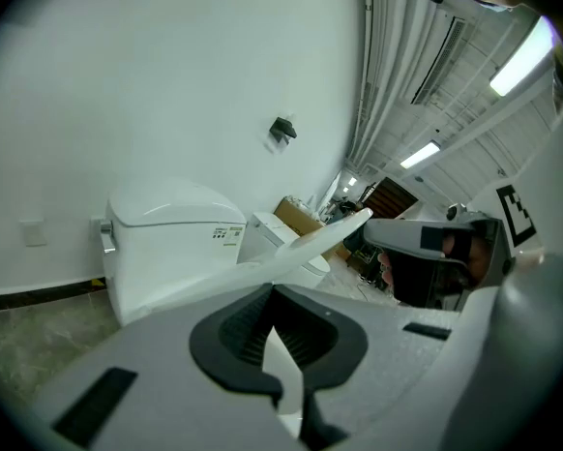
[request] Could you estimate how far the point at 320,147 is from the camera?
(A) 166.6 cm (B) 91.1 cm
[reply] (A)
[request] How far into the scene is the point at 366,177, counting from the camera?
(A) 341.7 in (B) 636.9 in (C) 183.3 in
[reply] (C)
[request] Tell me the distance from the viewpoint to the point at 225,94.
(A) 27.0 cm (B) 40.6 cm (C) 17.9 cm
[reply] (B)
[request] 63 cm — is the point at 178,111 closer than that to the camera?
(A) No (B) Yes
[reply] (B)
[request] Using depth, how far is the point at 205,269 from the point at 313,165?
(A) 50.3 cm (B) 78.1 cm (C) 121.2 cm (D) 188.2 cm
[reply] (D)
